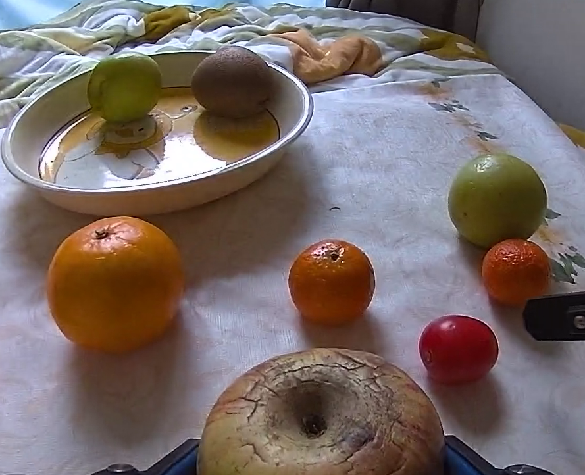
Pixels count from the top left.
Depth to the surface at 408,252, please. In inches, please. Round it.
The camera is 10 in from the surface at 408,252.

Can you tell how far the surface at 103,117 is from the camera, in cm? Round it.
Close to 32 cm.

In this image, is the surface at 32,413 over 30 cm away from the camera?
No

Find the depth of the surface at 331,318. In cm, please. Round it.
About 20 cm from the camera.

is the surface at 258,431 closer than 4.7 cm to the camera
No

